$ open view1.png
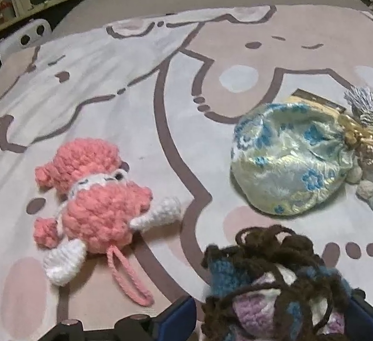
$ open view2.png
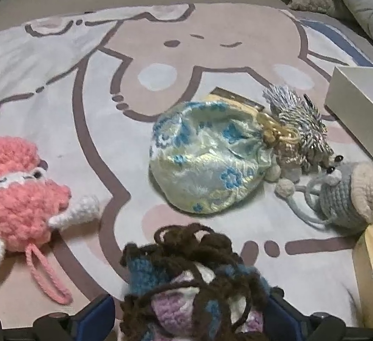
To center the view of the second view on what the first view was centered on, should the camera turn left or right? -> left
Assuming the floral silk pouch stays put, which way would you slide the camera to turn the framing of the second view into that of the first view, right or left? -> left
